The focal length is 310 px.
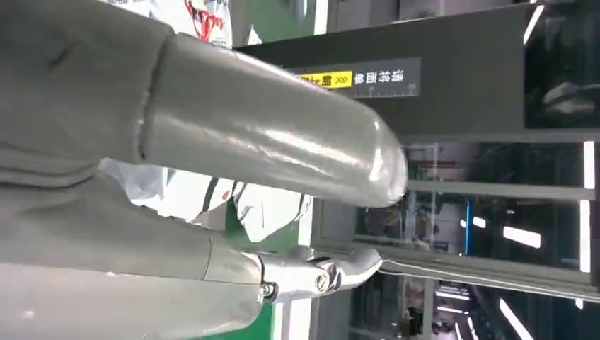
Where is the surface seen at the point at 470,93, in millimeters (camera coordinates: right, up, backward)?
(182, 85, -326)

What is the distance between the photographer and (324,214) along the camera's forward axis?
252.3 centimetres

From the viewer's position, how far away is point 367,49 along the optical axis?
37.4 centimetres

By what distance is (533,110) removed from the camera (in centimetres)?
30.5

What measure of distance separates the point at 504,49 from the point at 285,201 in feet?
1.38

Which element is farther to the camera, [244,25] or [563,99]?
[244,25]

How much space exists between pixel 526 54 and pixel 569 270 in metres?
2.26

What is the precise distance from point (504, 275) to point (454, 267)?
0.30 meters

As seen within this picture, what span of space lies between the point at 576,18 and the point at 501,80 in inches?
3.18

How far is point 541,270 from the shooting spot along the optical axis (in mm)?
1915

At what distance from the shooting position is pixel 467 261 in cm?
206.8

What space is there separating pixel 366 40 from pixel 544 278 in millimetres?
2282

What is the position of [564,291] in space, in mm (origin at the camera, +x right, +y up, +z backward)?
(1589, -717, -1821)

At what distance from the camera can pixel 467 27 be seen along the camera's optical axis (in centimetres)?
32.8

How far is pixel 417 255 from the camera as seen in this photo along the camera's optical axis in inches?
88.63

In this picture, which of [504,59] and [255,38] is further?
[255,38]

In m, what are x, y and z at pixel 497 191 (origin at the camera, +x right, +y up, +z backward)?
(1.297, -0.127, -2.000)

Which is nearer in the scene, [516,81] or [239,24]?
[516,81]

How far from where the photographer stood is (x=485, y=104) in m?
0.32

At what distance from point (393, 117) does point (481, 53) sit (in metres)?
0.11

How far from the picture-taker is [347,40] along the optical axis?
1.266 feet
